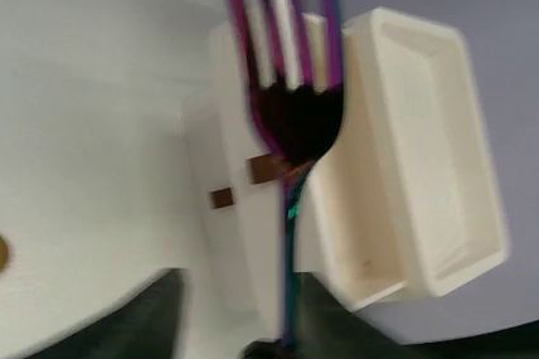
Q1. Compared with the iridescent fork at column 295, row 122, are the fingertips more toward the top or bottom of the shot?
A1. Bottom

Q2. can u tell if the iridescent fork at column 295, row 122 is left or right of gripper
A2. right

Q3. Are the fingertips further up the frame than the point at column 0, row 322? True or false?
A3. True

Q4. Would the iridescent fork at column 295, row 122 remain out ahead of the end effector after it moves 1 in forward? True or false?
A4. True

